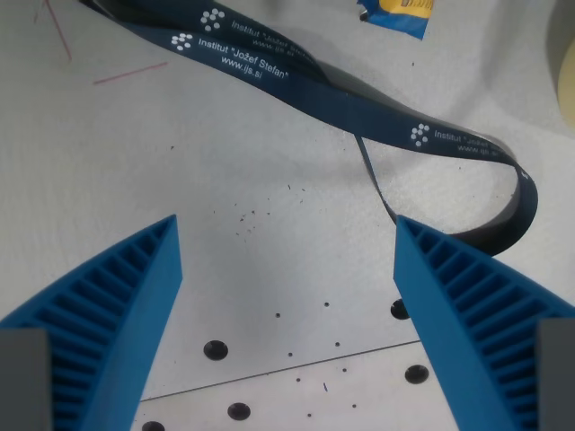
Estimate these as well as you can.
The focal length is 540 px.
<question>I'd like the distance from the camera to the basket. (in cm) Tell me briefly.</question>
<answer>I can't spot any basket.</answer>
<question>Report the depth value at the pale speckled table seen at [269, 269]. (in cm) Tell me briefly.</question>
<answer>Looks like 37.6 centimetres.</answer>
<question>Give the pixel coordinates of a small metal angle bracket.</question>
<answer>I can't find the small metal angle bracket in this picture.</answer>
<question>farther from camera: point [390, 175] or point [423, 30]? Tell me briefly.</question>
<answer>Point [390, 175].</answer>
